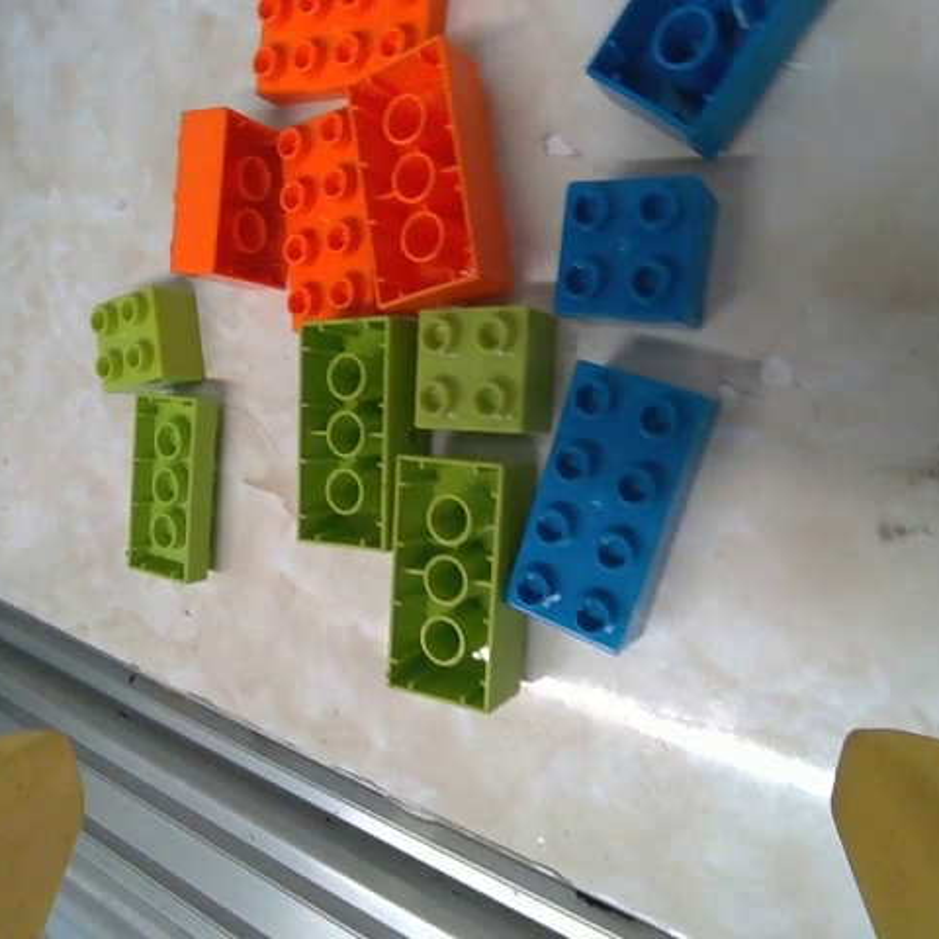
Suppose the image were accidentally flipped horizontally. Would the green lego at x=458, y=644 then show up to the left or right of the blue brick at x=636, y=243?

Right.

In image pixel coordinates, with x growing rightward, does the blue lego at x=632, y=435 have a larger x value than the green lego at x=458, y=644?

Yes.

